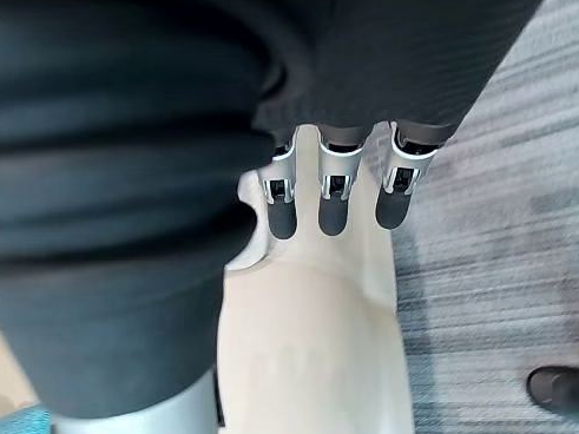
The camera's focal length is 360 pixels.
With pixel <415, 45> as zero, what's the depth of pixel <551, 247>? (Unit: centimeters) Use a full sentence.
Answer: Along the depth axis, pixel <551, 247> lies beyond pixel <415, 45> by 46.6 centimeters.
